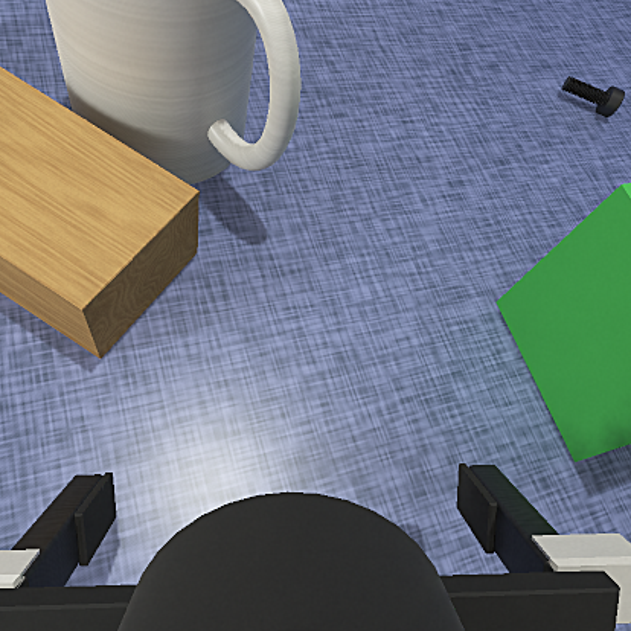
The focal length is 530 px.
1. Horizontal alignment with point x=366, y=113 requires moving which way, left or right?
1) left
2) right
2) right
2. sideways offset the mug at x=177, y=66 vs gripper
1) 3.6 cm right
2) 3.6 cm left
2) 3.6 cm left
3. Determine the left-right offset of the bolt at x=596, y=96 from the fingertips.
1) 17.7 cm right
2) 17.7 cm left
1) 17.7 cm right
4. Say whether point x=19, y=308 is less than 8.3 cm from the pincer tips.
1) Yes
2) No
2) No
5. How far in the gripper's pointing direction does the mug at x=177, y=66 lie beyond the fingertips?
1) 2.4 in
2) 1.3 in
1) 2.4 in
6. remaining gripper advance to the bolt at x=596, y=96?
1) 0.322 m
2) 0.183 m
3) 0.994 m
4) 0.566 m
2) 0.183 m
